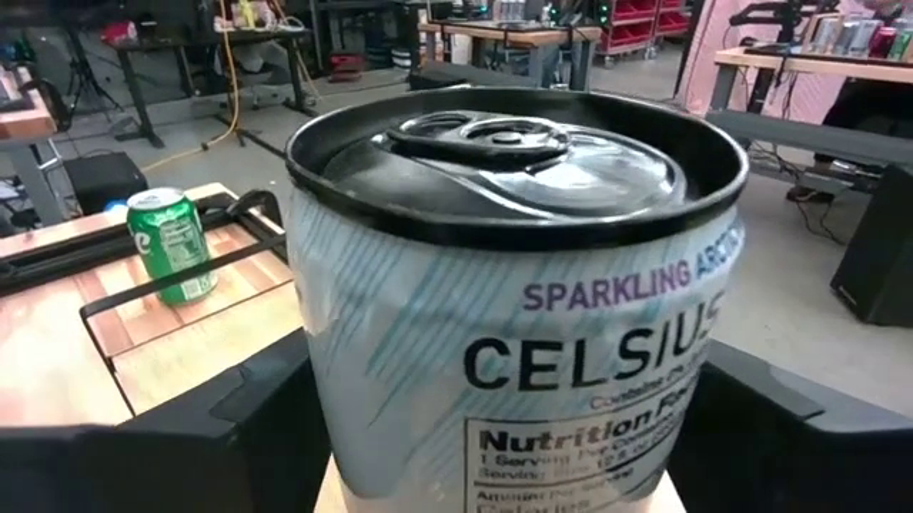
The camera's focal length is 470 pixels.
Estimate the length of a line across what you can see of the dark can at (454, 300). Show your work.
True size: about 5.8 cm
Edge pixels: (301, 300), (721, 300)
Size in pixels = 721 - 301 = 420 px
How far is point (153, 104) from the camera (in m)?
4.015
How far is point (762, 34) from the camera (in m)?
2.555
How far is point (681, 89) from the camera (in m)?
4.237
